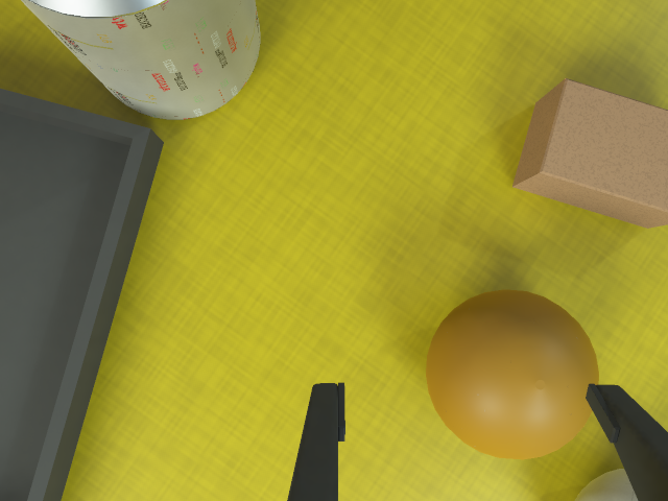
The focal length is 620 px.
(1) Please estimate how far the surface at <590, 467> lies ahead of the gripper tips along its pointing axis. In centimetres, please. Just the number.
Solution: 7.8
(2) How far ahead of your fingertips is the box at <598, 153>, counting only the way the gripper faces, in centimetres? Just the number.
Solution: 11.2
(3) The surface at <127, 211> is on the left or the right of the end effector?
Solution: left
(4) lateral offset of the box from the gripper fingers, in centimetres? Just the number. Positive means left.
Solution: -7.1
(5) Looking down the gripper's axis, how far ahead of the tips is the ball at <511, 374>, in centimetres? Just the number.
Solution: 4.5
